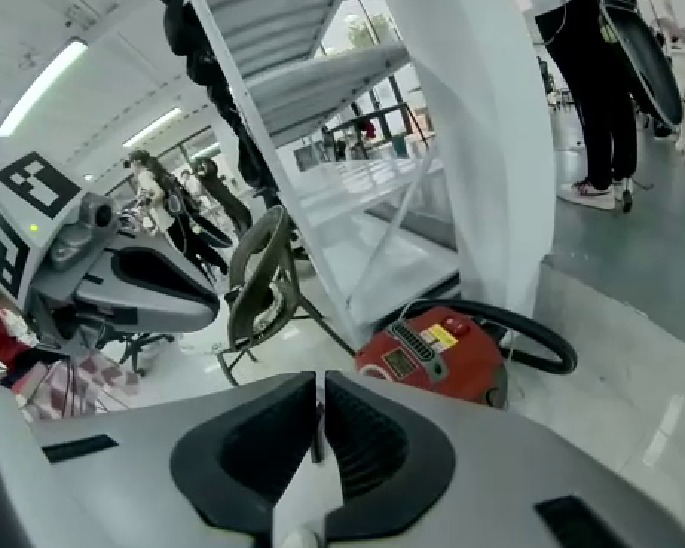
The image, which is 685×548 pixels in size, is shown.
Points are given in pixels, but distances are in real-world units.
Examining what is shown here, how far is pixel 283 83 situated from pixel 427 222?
908mm

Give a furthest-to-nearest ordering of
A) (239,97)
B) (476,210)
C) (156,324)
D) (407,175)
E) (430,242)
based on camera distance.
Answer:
(430,242)
(407,175)
(476,210)
(239,97)
(156,324)

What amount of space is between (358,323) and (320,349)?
1.009ft

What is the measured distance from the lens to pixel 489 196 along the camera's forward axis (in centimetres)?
49.6

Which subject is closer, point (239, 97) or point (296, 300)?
point (239, 97)

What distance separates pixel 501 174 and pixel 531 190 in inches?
4.33

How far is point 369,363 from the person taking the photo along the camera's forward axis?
41.3 cm

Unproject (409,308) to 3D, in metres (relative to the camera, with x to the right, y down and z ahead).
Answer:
(0.174, 0.090, 0.579)

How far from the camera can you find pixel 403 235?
1263 mm

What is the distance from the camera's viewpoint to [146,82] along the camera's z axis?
1.709 m

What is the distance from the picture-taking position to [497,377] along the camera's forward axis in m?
0.356

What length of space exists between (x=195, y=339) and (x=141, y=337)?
150.6 cm

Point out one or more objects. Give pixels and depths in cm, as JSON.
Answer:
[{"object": "vacuum cleaner", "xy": [433, 351], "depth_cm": 34.8}]

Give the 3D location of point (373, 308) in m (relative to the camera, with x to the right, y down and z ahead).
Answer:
(0.124, 0.136, 0.889)

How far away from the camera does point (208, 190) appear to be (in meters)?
1.303

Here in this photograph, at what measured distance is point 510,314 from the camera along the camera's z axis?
431mm

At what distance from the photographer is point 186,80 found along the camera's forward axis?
85.73 inches

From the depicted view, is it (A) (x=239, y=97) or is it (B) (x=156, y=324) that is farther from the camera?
(A) (x=239, y=97)
